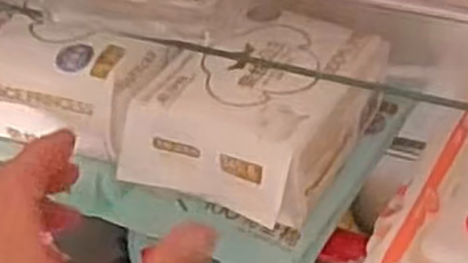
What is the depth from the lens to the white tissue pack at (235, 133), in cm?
40.7
